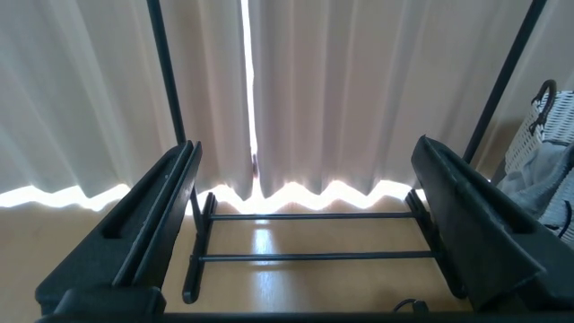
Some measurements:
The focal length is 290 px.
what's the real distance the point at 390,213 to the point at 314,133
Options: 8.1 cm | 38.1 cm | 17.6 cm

38.1 cm

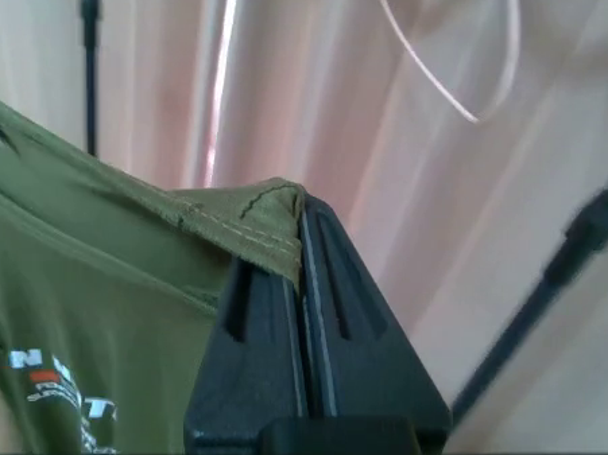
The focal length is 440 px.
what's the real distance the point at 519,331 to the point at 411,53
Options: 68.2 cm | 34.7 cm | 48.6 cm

34.7 cm

